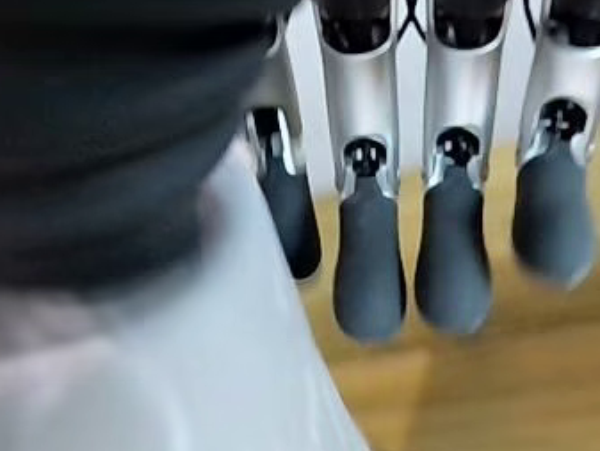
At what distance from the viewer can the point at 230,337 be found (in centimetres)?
8.6

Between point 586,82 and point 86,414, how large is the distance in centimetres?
11.8

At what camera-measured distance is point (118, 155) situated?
70 mm

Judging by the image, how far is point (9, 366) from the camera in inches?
2.78

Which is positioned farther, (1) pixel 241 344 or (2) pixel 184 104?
(1) pixel 241 344

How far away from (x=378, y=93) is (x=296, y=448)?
0.279 feet

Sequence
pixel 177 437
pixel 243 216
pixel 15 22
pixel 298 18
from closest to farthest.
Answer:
pixel 15 22 < pixel 177 437 < pixel 243 216 < pixel 298 18

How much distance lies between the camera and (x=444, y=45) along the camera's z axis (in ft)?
0.41

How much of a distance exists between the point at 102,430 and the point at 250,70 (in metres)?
0.05

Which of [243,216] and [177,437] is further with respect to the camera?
[243,216]

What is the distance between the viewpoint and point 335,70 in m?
0.13

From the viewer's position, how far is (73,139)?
6.6cm

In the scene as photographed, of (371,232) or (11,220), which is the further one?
(371,232)

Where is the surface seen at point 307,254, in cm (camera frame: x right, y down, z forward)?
(0.2, 0.7, 12.8)

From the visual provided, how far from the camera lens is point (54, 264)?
2.98 inches

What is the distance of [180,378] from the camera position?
77 mm

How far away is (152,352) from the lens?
0.250 ft

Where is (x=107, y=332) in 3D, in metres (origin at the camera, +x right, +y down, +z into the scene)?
(-0.025, 0.014, 0.076)

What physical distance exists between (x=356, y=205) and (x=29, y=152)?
8.0cm

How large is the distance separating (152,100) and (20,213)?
2.2 cm

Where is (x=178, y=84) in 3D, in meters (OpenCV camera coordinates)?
(-0.013, -0.015, 0.064)

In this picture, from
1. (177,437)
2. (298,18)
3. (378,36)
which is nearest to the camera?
(177,437)

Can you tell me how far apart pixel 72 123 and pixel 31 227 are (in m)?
0.02
